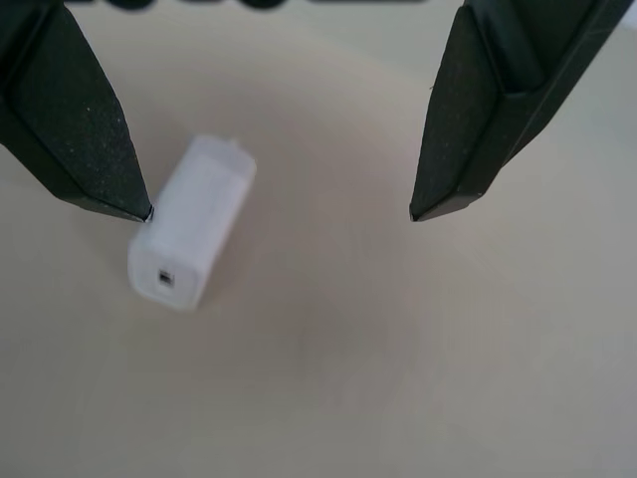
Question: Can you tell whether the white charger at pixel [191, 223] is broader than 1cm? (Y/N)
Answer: Y

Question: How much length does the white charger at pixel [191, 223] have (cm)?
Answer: 5.6cm

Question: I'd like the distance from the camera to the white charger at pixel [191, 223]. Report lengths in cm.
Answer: 11.2cm

